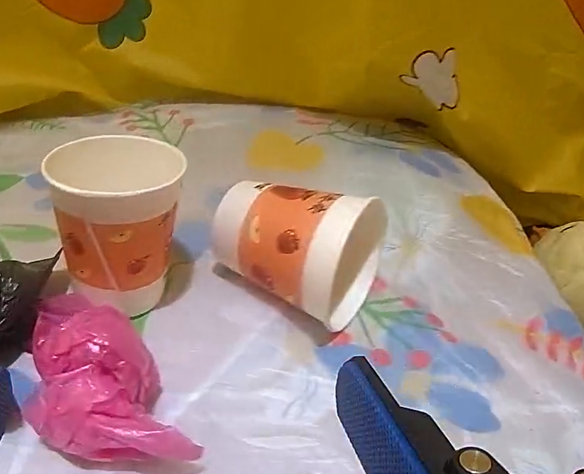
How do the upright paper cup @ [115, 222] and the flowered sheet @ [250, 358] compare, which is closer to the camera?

upright paper cup

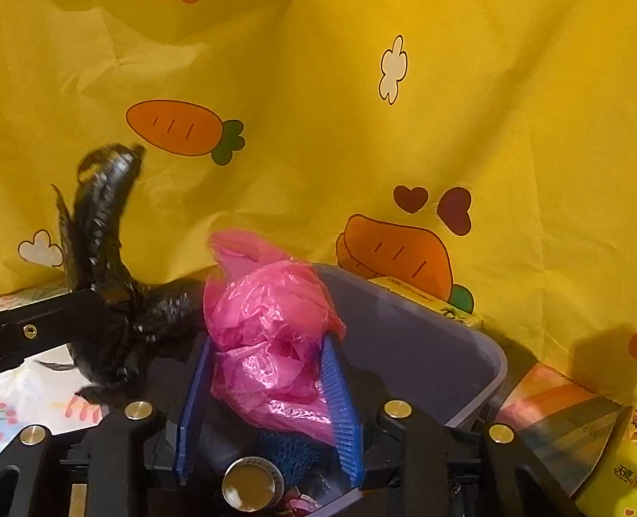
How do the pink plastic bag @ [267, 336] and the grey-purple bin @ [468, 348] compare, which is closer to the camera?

pink plastic bag

